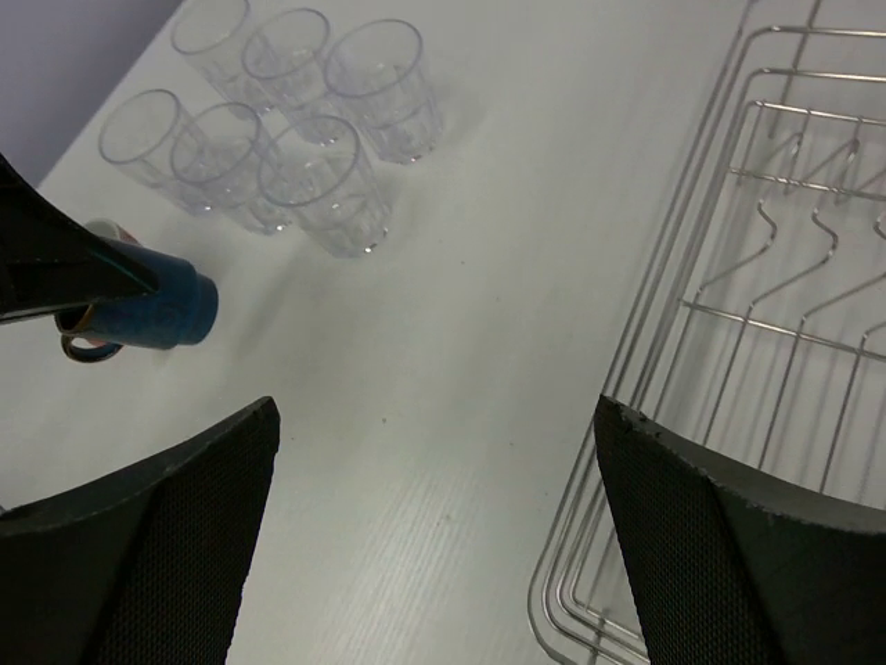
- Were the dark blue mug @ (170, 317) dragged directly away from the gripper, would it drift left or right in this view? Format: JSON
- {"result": "left"}
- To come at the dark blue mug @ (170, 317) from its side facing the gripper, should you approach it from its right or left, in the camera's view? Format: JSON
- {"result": "right"}
